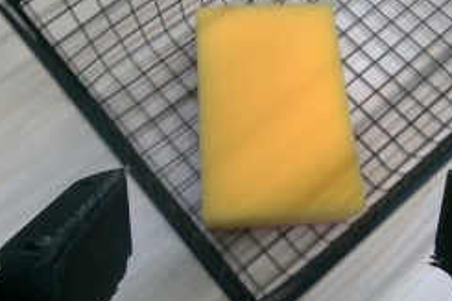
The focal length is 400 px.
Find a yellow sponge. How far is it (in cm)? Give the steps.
Pixel: (277, 113)
Endpoints: (200, 118), (349, 113)
Apparent span = sqrt((349 - 200)^2 + (118 - 113)^2) = 149 px
True span ≈ 6.6 cm
Distance from the camera = focal length * true span / apparent span = 400 * 6.6 / 149 = 17.7 cm
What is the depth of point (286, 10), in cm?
19.4
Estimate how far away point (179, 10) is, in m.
0.234
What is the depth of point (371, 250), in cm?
19.5
